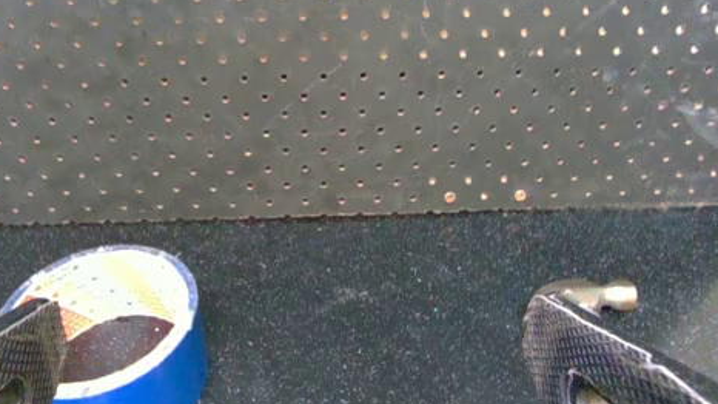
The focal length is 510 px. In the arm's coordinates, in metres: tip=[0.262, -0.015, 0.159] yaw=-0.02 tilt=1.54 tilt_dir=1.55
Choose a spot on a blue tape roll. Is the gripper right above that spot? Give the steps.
Blue tape roll: pixel (114, 330)
Where the gripper would land: below the image
Gap right in the image ≈ -0.111 m
Gap up in the image ≈ 0.128 m
Image right, in the arm's axes = (cos(yaw), sin(yaw)) = (cos(-0.02), sin(-0.02)) = (1.000, -0.020)
Image up, in the arm's axes = (-sin(yaw), cos(yaw)) = (0.020, 1.000)
Move = gap right · image right + gap up · image up = -0.111 · (1.000, -0.020) + 0.128 · (0.020, 1.000) = (-0.108, 0.130) m
New position = tip + move = (0.262, -0.015) + (-0.108, 0.130) = (0.154, 0.115) m
Length of the move = √((-0.108)² + 0.130²) = 0.169 m
Lined up (within 0.02 m)? 0.169 ≥ 0.02, so no
